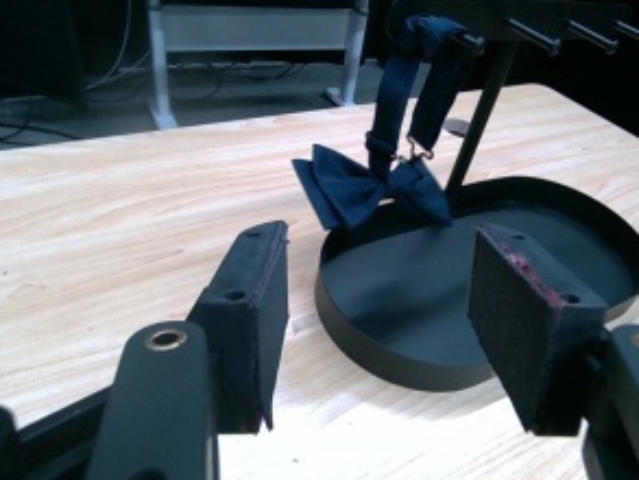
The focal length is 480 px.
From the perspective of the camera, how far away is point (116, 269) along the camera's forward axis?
13.32 inches

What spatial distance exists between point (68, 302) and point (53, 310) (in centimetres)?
1.0

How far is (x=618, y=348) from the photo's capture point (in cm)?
6.4

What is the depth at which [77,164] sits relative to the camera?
1.380 ft

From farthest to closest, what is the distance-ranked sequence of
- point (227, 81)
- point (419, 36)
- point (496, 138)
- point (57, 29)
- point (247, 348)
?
point (227, 81) > point (57, 29) > point (496, 138) > point (419, 36) > point (247, 348)

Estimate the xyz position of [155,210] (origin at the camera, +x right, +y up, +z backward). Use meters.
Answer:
(-0.133, 0.024, -0.390)

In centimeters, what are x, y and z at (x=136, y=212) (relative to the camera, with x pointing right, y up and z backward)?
(-14.7, 2.2, -38.4)

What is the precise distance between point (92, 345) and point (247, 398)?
252mm

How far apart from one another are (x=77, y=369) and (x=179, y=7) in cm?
149.6

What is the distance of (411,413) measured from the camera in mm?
285

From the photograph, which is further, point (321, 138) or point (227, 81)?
point (227, 81)

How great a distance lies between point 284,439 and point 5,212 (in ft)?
0.900

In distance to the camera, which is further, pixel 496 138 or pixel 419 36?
pixel 496 138

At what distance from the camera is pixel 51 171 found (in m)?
0.409

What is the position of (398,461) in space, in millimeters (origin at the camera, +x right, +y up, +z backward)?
(44, -123, -262)

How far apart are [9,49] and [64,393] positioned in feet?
5.176

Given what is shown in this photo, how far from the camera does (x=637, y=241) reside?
399 millimetres

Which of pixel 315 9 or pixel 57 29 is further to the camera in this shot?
pixel 315 9

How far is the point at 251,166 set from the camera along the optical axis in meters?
0.454

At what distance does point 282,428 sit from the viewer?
0.268 m

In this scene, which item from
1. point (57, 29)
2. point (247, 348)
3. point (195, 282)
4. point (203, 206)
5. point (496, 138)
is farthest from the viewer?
point (57, 29)

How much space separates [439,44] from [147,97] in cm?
177.3

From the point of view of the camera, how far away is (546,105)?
66.5 cm
